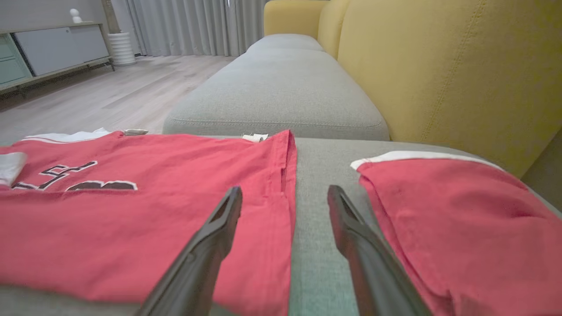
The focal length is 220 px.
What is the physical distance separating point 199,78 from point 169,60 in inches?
50.81

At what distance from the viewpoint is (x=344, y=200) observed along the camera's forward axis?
93 millimetres

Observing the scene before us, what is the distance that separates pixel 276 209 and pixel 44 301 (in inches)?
6.47

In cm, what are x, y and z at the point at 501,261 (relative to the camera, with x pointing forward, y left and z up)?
(13.5, -14.4, -5.6)

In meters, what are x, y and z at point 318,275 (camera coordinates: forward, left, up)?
(0.148, -0.025, -0.069)

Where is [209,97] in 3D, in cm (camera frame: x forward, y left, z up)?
(53.8, 18.1, 19.4)

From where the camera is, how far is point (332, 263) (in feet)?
0.511

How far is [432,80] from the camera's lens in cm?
40.8

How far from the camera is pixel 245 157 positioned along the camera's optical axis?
0.837 feet

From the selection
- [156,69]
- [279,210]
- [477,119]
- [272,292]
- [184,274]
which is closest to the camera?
[184,274]

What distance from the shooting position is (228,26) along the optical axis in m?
3.014

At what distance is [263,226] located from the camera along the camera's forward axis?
0.552 feet

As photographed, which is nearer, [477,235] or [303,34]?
[477,235]

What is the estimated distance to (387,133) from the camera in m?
0.501

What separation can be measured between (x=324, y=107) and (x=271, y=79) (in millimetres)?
229

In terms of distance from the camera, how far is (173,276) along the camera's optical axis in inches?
2.45

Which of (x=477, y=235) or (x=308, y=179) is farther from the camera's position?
(x=308, y=179)

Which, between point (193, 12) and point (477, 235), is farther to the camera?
point (193, 12)

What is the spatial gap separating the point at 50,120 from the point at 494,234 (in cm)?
203.0

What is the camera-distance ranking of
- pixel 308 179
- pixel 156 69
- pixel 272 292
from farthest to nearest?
1. pixel 156 69
2. pixel 308 179
3. pixel 272 292

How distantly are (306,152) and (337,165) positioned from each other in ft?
0.159

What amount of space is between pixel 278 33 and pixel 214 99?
2.224 metres

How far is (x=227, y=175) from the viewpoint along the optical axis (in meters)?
0.225
